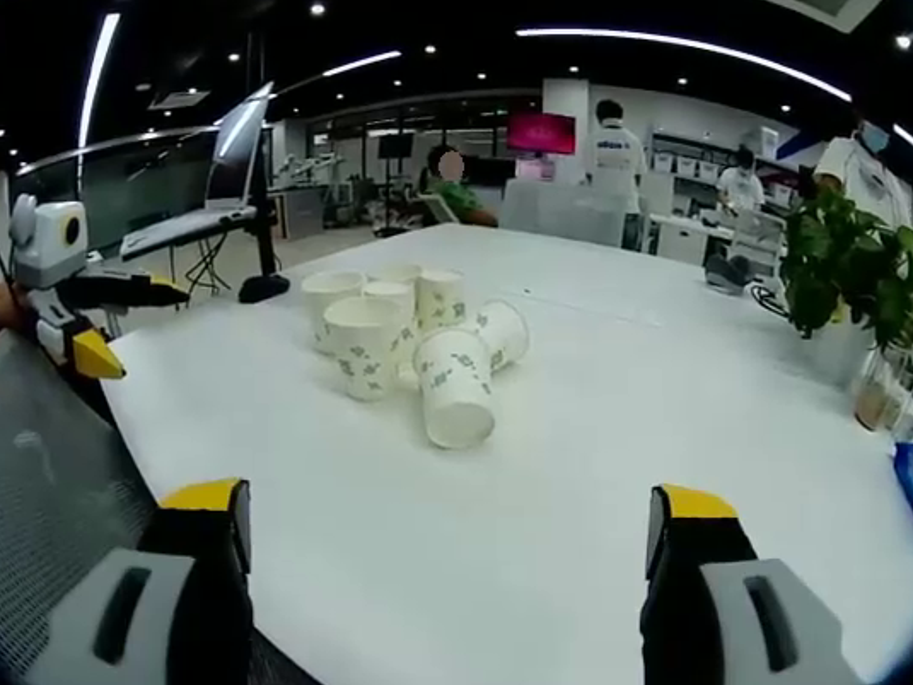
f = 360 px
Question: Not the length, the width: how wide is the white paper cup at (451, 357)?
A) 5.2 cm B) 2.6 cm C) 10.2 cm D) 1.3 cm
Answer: A

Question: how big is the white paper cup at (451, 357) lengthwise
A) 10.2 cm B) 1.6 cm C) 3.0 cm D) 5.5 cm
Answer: A

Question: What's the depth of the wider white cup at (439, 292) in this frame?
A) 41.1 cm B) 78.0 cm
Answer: A

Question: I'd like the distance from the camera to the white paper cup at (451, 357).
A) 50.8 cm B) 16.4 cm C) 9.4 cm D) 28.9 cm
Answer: D

